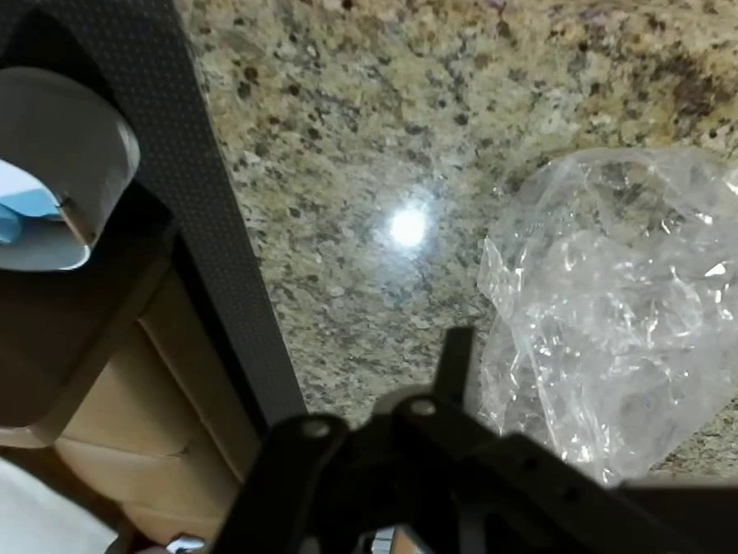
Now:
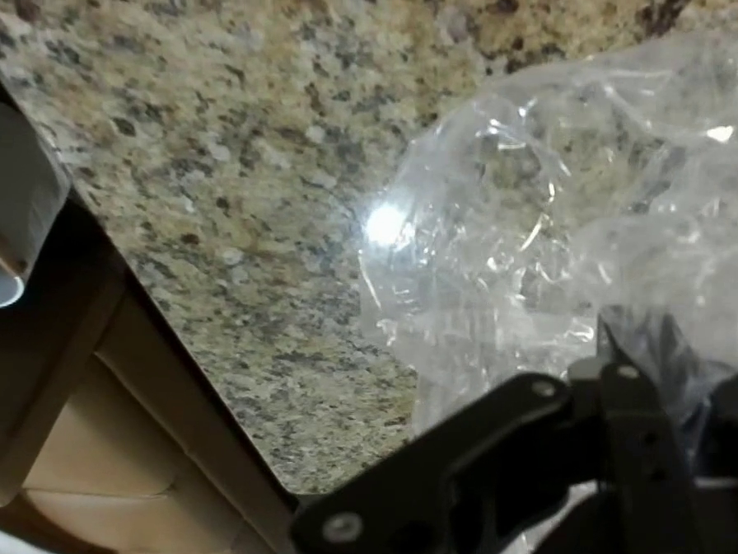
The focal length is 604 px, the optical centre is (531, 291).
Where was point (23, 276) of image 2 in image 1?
[90, 245]
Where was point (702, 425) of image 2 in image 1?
on the gripper
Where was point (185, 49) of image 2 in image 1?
[346, 178]
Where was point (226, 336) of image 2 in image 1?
[317, 341]
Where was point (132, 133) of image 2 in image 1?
[298, 216]
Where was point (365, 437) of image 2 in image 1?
hidden
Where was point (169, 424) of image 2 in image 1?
[190, 392]
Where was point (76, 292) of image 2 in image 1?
[129, 263]
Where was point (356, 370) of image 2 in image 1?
[401, 375]
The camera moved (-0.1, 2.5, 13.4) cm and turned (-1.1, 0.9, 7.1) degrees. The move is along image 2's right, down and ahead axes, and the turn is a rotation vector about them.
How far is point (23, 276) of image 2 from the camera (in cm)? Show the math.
Match in image 1: (90, 245)
Lens distortion: small
Without the rotation = (90, 245) rotated by (1.1, -0.9, -7.1) degrees = (72, 289)
Shift in x = 72 - 23 = 49 px
Pixels from centre = 72 - 531 = -459 px
Depth = (focal length * move right - pixels from centre * move ahead) / shift = (604 * (-0.1) - (-459) * 13.4) / 49 = (-60.4 - (-6150.6)) / 49 = 6090.2 / 49 = 124.3 cm
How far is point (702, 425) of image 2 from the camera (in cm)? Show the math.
Match in image 1: it moves with the camera, so can't triangulate
Estimated depth ≈ 12.0 cm
